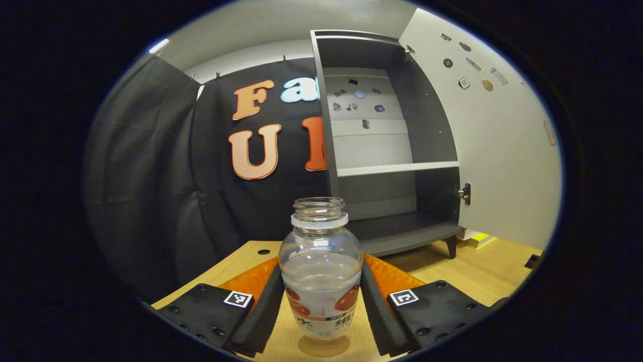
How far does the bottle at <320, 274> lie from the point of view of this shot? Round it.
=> 9 cm
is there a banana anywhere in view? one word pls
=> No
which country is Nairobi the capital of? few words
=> Kenya, in East Africa
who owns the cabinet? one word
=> Unknown
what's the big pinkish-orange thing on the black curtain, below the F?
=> It's a large letter U.
